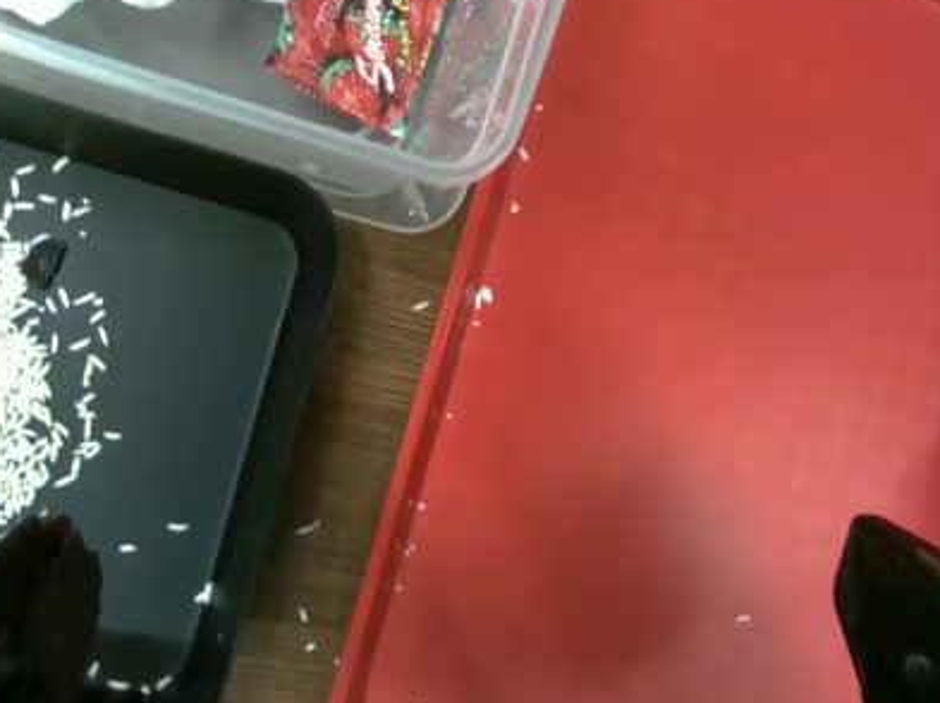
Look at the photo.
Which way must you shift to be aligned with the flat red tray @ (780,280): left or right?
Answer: From what I can see, right.
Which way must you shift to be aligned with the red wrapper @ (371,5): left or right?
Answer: From what I can see, left.
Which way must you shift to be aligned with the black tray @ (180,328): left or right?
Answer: From what I can see, left.
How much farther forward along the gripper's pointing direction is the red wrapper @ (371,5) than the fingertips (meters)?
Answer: 0.216 m ahead.
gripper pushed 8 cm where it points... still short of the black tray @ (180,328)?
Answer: Yes.
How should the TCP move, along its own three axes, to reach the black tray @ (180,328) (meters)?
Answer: The TCP reaches the black tray @ (180,328) after a tool-frame translation of 0.098 m to the left, 0.058 m down and 0.159 m forward.
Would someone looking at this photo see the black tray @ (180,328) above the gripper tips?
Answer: Yes.
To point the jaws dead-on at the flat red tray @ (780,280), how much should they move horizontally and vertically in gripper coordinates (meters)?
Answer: Shift 0.135 m to the right and 0.075 m down.
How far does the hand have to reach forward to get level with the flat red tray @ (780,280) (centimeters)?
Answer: 23.2 cm along the approach axis.
